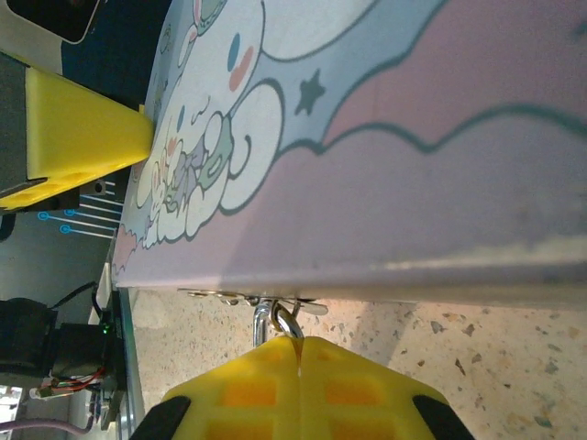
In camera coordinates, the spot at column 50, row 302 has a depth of 72.4 cm.
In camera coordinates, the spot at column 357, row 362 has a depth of 7.6 cm.
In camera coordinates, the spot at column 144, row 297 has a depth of 40.8 cm.
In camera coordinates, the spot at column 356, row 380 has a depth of 7.2 cm.
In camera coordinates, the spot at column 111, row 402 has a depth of 39.2 cm.
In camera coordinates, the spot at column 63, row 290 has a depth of 72.7 cm.
